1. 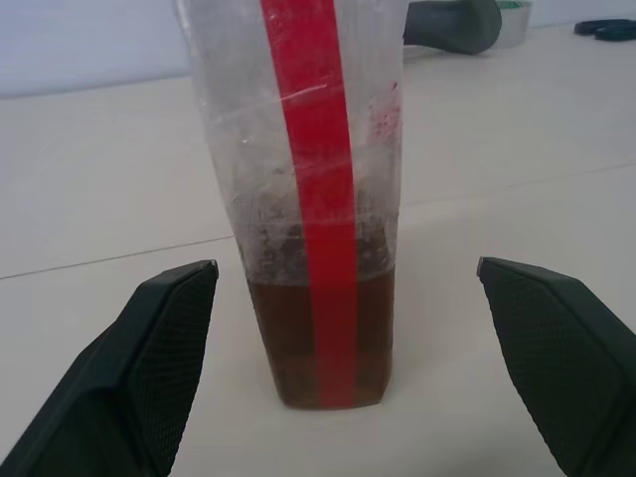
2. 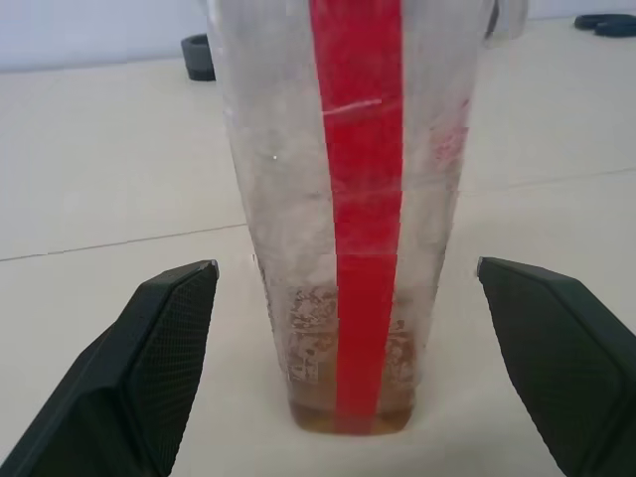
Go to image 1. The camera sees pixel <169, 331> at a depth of 7.0 cm.
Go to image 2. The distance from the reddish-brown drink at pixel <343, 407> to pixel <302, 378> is 1.7 cm.
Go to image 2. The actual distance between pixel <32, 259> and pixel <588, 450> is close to 24.7 cm.
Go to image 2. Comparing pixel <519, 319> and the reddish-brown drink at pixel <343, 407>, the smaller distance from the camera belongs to pixel <519, 319>.
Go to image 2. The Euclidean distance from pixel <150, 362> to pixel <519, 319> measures 7.3 cm.
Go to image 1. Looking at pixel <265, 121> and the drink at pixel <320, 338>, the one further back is the drink at pixel <320, 338>.
